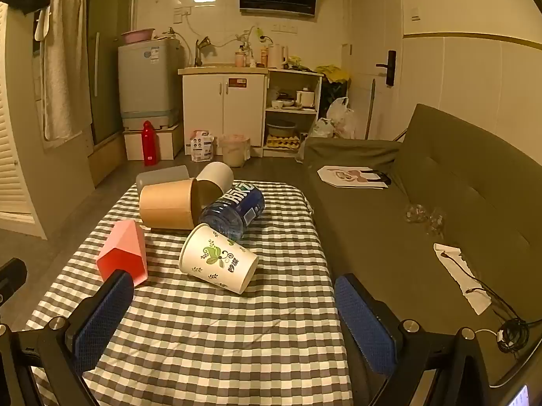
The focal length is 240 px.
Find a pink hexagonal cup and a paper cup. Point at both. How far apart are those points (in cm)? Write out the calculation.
Pink hexagonal cup: at (123, 251), depth ≈ 26.2 cm
Paper cup: at (210, 257), depth ≈ 27.3 cm
Difference across the image ≈ 10.5 cm
Depth difference = 27.3 − 26.2 = 1.1 cm
Total distance = √(difference across the image² + depth difference²) = √(10.5² + 1.1²) = 10.6 cm
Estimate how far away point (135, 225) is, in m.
0.334
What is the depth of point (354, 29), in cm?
159.6
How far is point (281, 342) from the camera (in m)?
0.227
